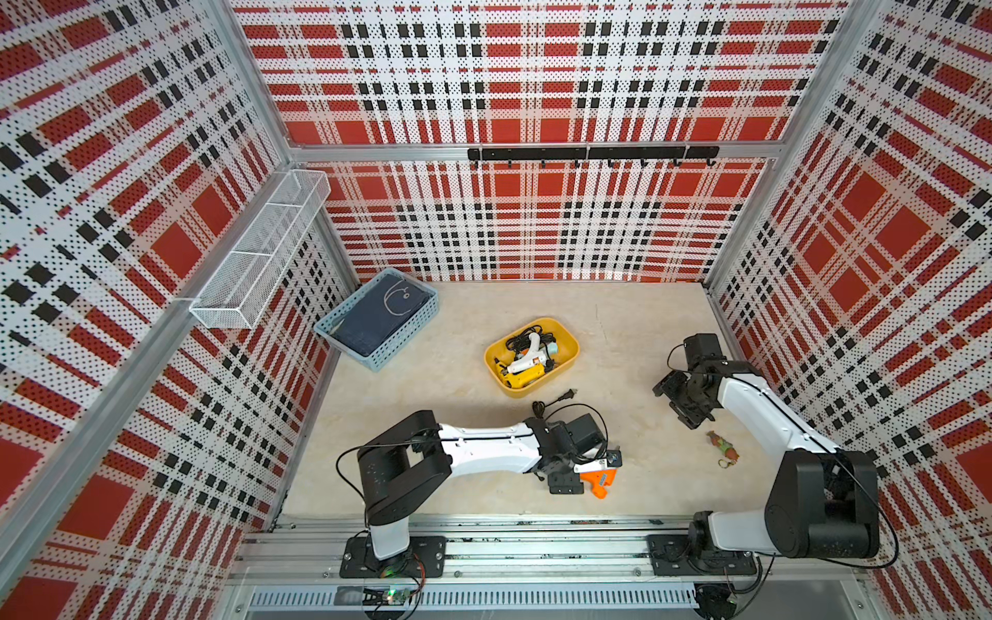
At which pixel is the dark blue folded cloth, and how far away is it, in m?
(393, 298), 1.093 m
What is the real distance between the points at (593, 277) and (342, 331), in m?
0.799
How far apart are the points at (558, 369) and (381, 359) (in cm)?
47.1
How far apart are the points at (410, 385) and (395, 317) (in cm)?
19.5
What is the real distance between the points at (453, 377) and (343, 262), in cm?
51.1
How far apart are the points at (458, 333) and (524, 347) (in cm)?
21.5
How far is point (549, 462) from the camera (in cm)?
60.3
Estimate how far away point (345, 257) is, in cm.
119.8
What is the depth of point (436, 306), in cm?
114.3
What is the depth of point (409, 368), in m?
1.044
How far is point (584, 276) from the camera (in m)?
1.276
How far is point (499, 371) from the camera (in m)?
0.995
